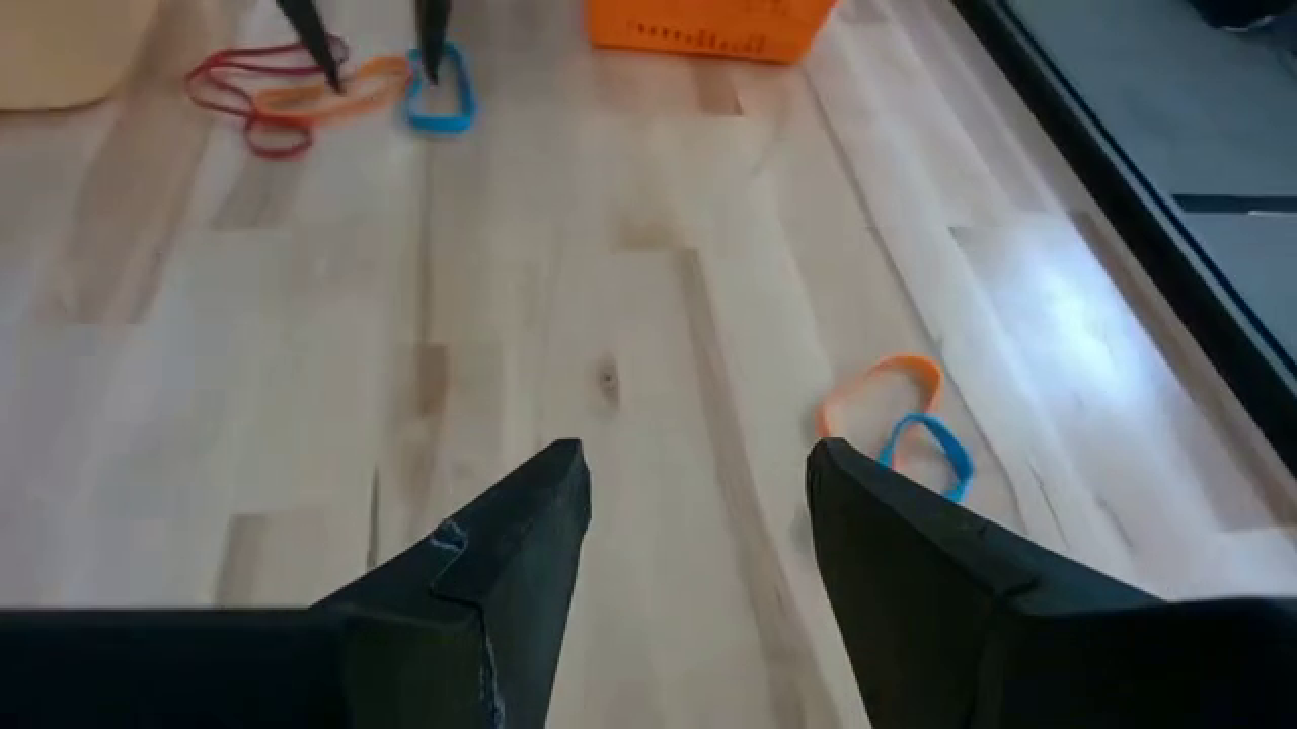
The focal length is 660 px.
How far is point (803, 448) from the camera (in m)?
0.248
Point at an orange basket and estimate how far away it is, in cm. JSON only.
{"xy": [744, 29], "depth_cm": 36.6}
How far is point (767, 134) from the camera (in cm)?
35.2
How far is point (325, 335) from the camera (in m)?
0.250
